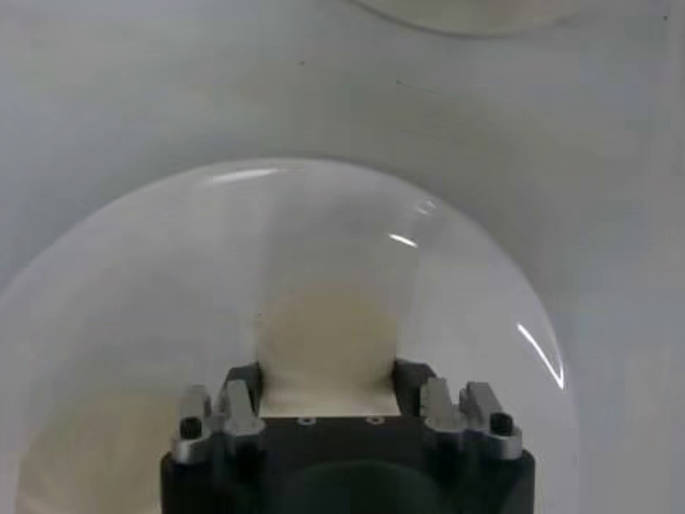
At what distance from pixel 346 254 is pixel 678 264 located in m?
0.223

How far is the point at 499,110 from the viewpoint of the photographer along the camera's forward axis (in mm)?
273

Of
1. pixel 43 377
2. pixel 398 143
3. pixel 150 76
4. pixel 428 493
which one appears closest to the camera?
pixel 428 493

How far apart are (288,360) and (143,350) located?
69mm

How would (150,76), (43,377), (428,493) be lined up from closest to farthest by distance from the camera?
(428,493) → (43,377) → (150,76)

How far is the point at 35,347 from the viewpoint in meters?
0.194

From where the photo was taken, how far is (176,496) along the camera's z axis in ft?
0.426

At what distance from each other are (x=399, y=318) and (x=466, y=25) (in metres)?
0.162

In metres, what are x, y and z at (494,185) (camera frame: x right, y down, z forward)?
(0.085, -0.040, 0.273)

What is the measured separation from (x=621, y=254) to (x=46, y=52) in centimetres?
33.2

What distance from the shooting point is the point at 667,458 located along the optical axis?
12.33 inches

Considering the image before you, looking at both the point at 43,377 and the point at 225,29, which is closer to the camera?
the point at 43,377

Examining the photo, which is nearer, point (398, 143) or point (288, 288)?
point (288, 288)

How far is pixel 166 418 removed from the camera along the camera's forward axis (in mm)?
221

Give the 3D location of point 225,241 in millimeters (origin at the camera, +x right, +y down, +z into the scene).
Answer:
(-55, -7, 219)

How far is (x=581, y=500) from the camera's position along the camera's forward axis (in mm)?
294

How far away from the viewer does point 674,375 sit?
12.32 inches

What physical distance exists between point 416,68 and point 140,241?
0.555ft

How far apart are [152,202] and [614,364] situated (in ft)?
0.930

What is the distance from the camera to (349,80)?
0.813 feet

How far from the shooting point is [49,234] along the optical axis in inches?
8.18

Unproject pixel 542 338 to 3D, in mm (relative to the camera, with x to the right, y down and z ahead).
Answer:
(106, 44, 259)

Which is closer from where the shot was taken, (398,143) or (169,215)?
(169,215)
